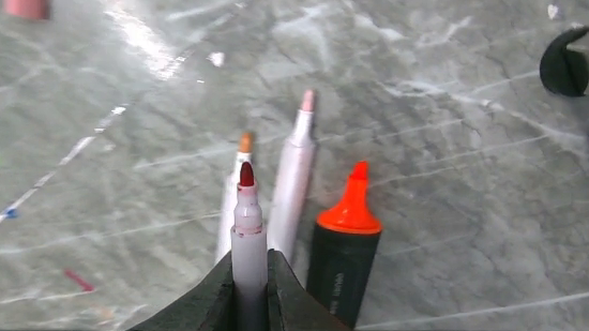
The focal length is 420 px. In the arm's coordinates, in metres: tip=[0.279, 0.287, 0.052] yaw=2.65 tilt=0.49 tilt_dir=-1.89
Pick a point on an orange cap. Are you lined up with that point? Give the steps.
Orange cap: at (350, 215)
Going straight down, the gripper lands at: (264, 221)
Error right in the image: about 0.035 m
Error up in the image: about 0.006 m
Image right, in the arm's axes = (cos(yaw), sin(yaw)) = (cos(2.65), sin(2.65)) = (-0.882, 0.472)
Image up, in the arm's axes = (-sin(yaw), cos(yaw)) = (-0.472, -0.882)
Move = error right * image right + error up * image up = 0.035 * (-0.882, 0.472) + 0.006 * (-0.472, -0.882) = (-0.034, 0.011) m
Goal = tip + move = (0.279, 0.287) + (-0.034, 0.011) = (0.245, 0.298) m
Distance to move = sqrt((-0.034)^2 + 0.011^2) = 0.036 m
Lined up (within 0.02 m)? 0.036 >= 0.02, so no
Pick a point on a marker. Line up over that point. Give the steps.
Marker: at (293, 177)
Going straight down, the gripper lands at: (264, 221)
Error right in the image: about 0.012 m
Error up in the image: about 0.020 m
Image right, in the arm's axes = (cos(yaw), sin(yaw)) = (cos(2.65), sin(2.65)) = (-0.882, 0.472)
Image up, in the arm's axes = (-sin(yaw), cos(yaw)) = (-0.472, -0.882)
Move = error right * image right + error up * image up = 0.012 * (-0.882, 0.472) + 0.020 * (-0.472, -0.882) = (-0.020, -0.012) m
Goal = tip + move = (0.279, 0.287) + (-0.020, -0.012) = (0.259, 0.275) m
Distance to move = sqrt((-0.020)^2 + (-0.012)^2) = 0.023 m
Lined up already (within 0.02 m)? 0.023 >= 0.02, so no
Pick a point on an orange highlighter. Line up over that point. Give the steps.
Orange highlighter: at (345, 237)
Going straight down, the gripper lands at: (264, 221)
Error right in the image: about 0.033 m
Error up in the image: about -0.003 m
Image right, in the arm's axes = (cos(yaw), sin(yaw)) = (cos(2.65), sin(2.65)) = (-0.882, 0.472)
Image up, in the arm's axes = (-sin(yaw), cos(yaw)) = (-0.472, -0.882)
Move = error right * image right + error up * image up = 0.033 * (-0.882, 0.472) + (-0.003) * (-0.472, -0.882) = (-0.028, 0.018) m
Goal = tip + move = (0.279, 0.287) + (-0.028, 0.018) = (0.251, 0.305) m
Distance to move = sqrt((-0.028)^2 + 0.018^2) = 0.033 m
Lined up already (within 0.02 m)? 0.033 >= 0.02, so no
